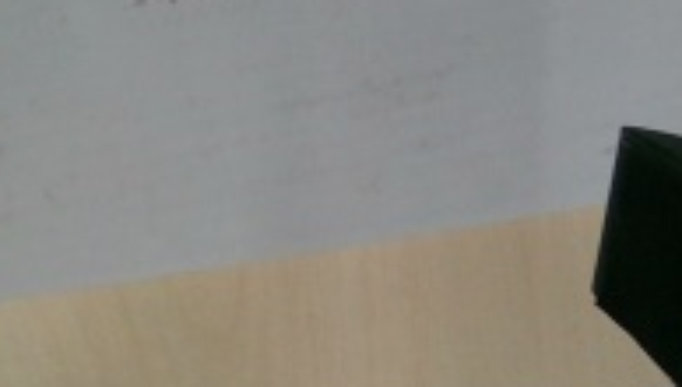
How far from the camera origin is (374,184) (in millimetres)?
334

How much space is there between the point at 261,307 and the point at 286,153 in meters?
0.082

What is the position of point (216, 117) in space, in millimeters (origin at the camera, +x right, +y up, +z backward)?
(-51, 31, -307)

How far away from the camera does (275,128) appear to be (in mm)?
315

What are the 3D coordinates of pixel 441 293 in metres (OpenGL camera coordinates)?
(0.044, -0.046, -0.377)

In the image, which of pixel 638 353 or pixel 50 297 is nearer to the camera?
pixel 50 297

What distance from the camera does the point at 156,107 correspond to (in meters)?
0.300

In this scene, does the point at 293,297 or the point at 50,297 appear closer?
the point at 50,297

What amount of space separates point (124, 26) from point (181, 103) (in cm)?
3.9

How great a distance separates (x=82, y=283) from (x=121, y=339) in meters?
0.043

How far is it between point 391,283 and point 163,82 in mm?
145

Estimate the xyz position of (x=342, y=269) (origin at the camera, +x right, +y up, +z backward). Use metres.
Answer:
(-0.001, -0.034, -0.362)

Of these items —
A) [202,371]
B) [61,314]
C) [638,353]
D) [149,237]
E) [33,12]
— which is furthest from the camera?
[638,353]

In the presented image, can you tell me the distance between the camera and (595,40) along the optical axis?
1.086 ft

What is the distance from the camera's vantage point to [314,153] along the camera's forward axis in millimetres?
323

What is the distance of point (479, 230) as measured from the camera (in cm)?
36.7

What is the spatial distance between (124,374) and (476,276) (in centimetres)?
17.1

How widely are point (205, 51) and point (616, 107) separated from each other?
0.572 feet

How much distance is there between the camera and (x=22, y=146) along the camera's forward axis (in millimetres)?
293

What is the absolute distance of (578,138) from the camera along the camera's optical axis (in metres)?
0.347

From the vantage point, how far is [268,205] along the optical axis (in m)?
0.327

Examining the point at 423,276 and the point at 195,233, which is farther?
the point at 423,276

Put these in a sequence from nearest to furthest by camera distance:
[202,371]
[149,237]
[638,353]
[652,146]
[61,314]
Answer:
[652,146] < [149,237] < [61,314] < [202,371] < [638,353]
